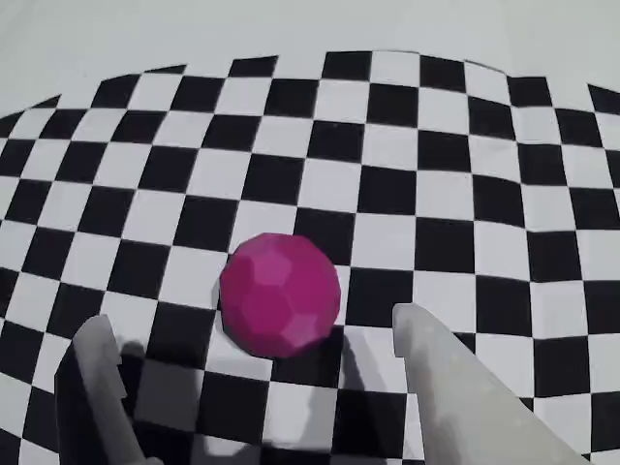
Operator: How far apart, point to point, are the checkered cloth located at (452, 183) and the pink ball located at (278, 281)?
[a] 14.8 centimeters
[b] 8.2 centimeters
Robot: [b] 8.2 centimeters
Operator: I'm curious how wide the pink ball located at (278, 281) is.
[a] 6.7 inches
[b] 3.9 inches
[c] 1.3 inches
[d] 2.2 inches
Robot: [c] 1.3 inches
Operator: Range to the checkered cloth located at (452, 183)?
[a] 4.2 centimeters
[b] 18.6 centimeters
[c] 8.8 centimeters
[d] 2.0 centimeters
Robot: [b] 18.6 centimeters
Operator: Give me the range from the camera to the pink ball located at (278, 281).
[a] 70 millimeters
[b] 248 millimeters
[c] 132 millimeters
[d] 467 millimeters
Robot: [c] 132 millimeters
